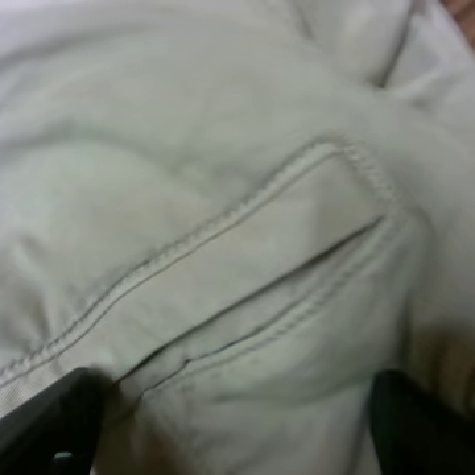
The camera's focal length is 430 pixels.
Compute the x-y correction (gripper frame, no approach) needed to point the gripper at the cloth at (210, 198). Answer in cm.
left: 0.6, up: 3.6
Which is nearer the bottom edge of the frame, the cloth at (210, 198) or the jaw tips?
the jaw tips
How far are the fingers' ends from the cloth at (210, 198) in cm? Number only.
4.6
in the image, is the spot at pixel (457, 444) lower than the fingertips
yes
